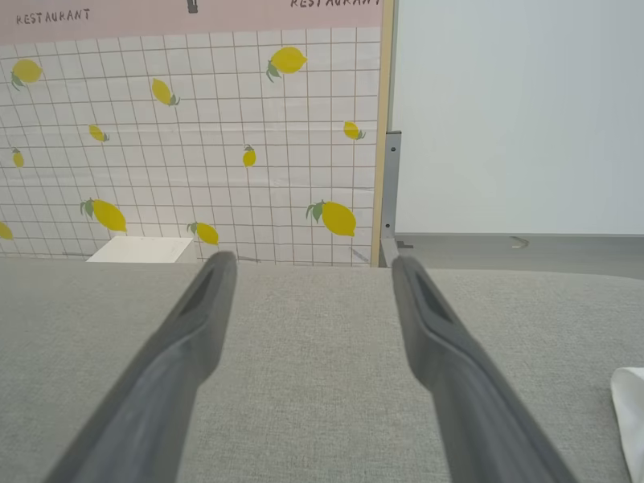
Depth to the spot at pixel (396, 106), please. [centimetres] About 100.7 centimetres
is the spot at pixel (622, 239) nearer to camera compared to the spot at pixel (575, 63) No
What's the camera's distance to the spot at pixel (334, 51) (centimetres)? About 78.9 centimetres
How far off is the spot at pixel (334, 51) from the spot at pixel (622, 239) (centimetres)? About 98.1 centimetres
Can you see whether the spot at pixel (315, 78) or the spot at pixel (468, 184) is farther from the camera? The spot at pixel (468, 184)
